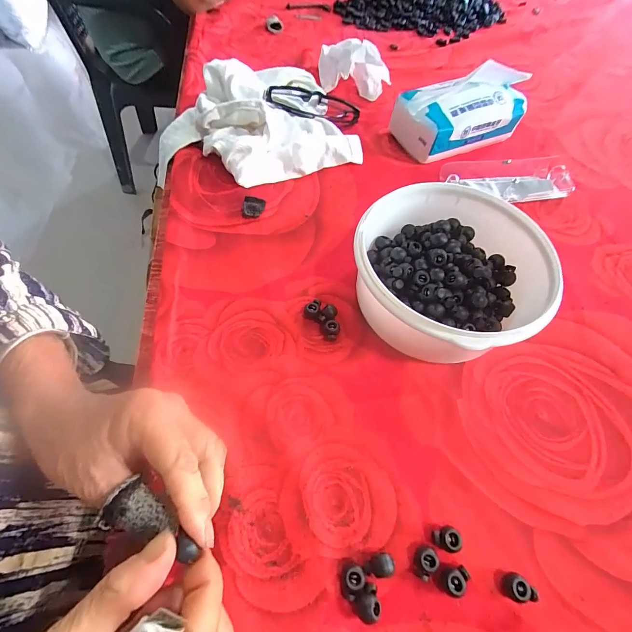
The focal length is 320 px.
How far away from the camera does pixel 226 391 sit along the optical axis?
26.7 centimetres

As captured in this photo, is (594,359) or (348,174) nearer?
(594,359)

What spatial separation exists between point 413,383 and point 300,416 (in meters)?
0.10

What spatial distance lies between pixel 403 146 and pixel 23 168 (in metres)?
2.12

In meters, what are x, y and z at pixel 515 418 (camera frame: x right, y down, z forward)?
(0.168, 0.086, 0.273)

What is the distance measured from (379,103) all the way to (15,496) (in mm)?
598

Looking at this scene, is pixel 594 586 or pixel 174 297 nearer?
pixel 594 586

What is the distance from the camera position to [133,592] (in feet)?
0.48

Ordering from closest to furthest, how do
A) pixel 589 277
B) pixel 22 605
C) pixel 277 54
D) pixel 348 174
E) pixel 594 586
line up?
pixel 22 605 → pixel 594 586 → pixel 589 277 → pixel 348 174 → pixel 277 54

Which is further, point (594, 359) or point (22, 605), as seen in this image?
point (594, 359)

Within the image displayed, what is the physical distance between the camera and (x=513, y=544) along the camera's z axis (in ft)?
0.75

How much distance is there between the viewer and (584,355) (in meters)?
0.30

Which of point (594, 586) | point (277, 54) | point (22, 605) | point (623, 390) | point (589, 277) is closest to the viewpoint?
point (22, 605)

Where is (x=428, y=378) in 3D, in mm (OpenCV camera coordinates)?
(99, 55, 286)

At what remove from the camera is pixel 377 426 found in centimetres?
26.4

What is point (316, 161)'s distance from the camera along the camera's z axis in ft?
1.34

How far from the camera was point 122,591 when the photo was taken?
146 millimetres

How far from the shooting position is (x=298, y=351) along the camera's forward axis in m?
0.29

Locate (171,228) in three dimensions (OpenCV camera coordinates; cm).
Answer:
(-15.5, -9.4, 34.8)

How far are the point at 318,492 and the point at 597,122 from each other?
2.164ft

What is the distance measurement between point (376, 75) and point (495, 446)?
1.727 ft

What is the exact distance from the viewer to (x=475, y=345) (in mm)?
228

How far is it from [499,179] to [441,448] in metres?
0.34
